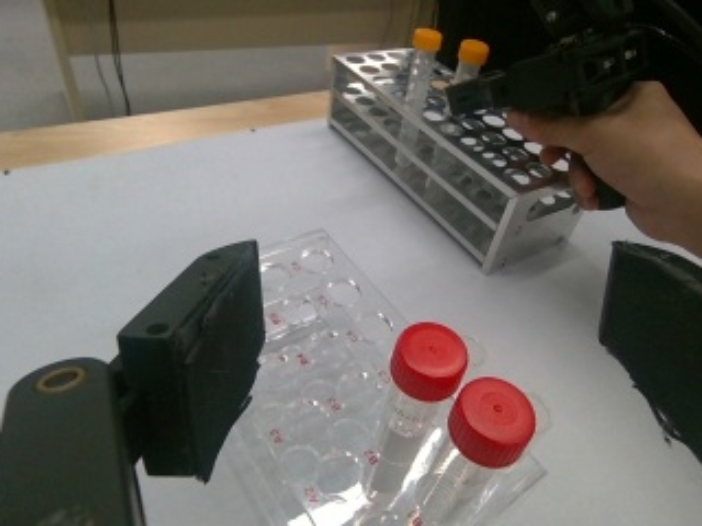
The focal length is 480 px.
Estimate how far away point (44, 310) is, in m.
0.272
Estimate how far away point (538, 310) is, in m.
0.336
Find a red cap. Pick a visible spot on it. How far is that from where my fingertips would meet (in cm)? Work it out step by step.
Where the fingertips would meet: at (426, 271), depth ~ 11.2 cm
Red cap: at (431, 351), depth ~ 13.2 cm
Ahead = object depth - fingertip depth = 13.2 - 11.2 = 2.0 cm
Right of the fingertips ~ 0.3 cm
Down from the fingertips ~ 2.3 cm
Distance = sqrt(ahead**2 + right**2 + down**2) = sqrt(2.0**2 + 0.3**2 + 2.3**2) = 3.1 cm
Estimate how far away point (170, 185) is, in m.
0.376
